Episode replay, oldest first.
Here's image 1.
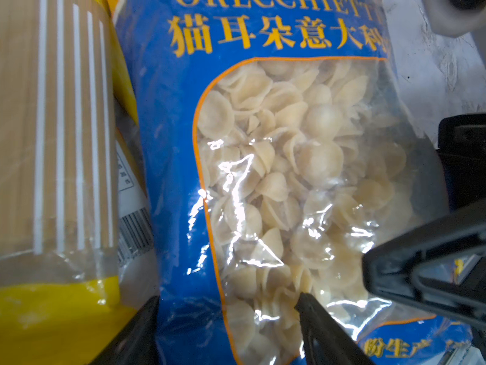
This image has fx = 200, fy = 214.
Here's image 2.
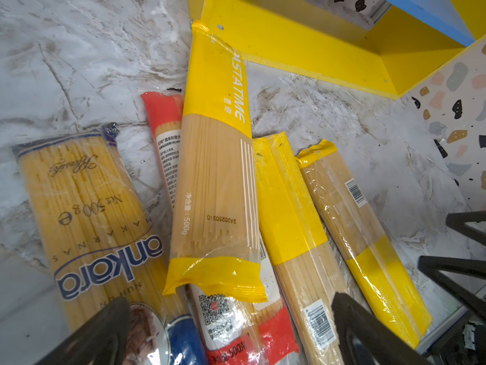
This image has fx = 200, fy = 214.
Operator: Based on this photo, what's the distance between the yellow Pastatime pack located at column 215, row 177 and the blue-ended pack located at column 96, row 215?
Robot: ~9.9 centimeters
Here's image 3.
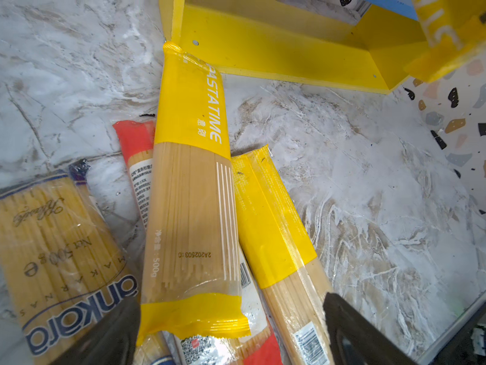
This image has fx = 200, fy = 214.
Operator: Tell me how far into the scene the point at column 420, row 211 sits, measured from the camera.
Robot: ~39.6 centimeters
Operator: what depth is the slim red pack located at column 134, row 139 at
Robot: ~20.8 centimeters
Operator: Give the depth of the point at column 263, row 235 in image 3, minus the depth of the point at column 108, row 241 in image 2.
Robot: 7.7 centimeters
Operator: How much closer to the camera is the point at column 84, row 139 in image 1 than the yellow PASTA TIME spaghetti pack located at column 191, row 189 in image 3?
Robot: 9.8 centimeters
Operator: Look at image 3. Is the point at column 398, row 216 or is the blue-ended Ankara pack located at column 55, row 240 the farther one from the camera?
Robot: the point at column 398, row 216
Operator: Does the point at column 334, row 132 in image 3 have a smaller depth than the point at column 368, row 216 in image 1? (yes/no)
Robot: no
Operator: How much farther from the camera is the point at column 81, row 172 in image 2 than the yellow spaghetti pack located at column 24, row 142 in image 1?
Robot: 8.7 centimeters
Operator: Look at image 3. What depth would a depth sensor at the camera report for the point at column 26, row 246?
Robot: ~14.2 centimeters
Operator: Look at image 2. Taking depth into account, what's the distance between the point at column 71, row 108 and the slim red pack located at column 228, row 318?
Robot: ~24.3 centimeters
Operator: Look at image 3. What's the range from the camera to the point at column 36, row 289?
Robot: ~13.6 centimeters
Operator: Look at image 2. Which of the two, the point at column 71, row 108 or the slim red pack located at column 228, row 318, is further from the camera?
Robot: the point at column 71, row 108
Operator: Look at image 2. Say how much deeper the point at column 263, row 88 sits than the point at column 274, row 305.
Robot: ~14.4 centimeters
